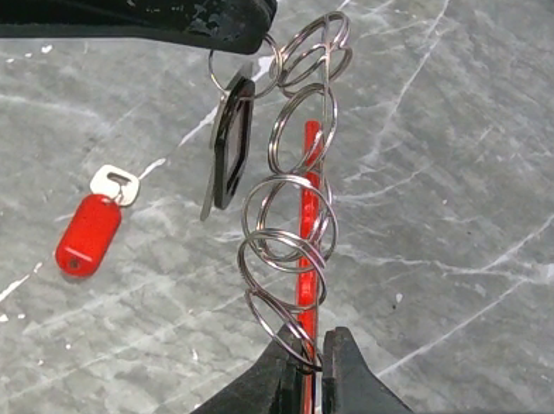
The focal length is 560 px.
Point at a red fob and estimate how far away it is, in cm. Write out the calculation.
Location: (86, 238)
Opposite edges: (68, 275), (107, 197)
Size in pixels = √((107 − 68)² + (275 − 197)²) = 87 px
True size ≈ 4.8 cm
Depth = focal length × true size / size in pixels = 560 × 4.8 / 87 = 30.9 cm
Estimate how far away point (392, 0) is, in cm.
41.0
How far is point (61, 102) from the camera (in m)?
0.327
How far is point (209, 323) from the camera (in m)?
0.305
